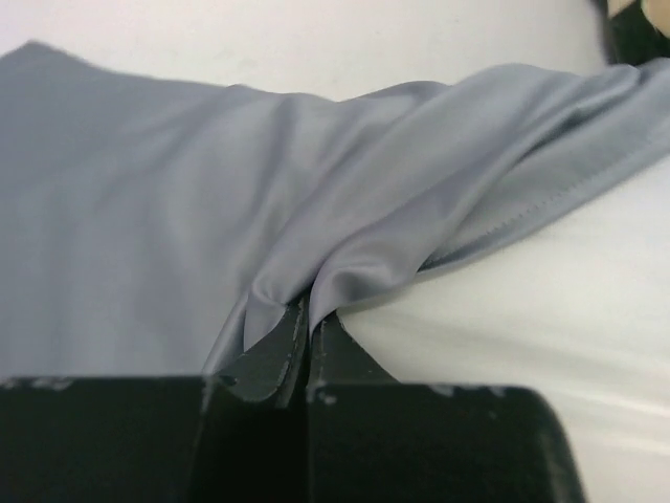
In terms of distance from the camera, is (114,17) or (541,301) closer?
(541,301)

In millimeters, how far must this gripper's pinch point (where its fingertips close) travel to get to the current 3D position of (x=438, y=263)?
72

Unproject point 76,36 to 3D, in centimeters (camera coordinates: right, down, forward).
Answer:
(-26.3, -22.6, 41.9)

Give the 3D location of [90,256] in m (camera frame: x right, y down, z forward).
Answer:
(-0.144, 0.000, 0.243)

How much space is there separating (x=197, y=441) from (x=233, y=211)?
20.6 cm

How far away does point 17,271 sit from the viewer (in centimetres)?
25.0

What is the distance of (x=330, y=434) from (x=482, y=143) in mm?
194

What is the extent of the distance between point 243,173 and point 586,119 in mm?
183

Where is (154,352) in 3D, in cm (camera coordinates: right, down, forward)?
(-9.3, 5.0, 21.4)

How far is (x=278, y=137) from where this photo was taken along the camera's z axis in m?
0.236

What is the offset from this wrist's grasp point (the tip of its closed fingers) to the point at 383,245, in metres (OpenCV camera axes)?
(0.026, -0.021, 0.020)

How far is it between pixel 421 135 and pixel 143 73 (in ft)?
1.138

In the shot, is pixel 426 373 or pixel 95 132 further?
pixel 95 132

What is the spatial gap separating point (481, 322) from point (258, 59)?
14.62 inches

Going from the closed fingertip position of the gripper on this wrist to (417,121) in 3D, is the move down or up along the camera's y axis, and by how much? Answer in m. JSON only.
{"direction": "up", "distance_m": 0.083}

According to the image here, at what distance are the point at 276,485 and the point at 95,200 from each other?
0.821ft

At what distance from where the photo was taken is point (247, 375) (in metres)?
0.077

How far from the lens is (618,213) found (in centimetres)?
21.1

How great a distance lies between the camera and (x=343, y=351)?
0.300 ft

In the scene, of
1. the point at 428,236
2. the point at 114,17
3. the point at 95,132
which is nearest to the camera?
the point at 428,236

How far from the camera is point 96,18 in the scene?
42.5 centimetres

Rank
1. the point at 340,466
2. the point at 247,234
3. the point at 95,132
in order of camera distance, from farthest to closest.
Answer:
the point at 95,132
the point at 247,234
the point at 340,466

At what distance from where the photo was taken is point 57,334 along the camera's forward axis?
0.758 ft

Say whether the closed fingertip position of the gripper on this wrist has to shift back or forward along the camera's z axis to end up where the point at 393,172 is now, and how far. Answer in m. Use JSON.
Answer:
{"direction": "forward", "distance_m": 0.042}

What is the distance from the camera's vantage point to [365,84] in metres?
0.443

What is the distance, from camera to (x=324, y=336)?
0.101 meters
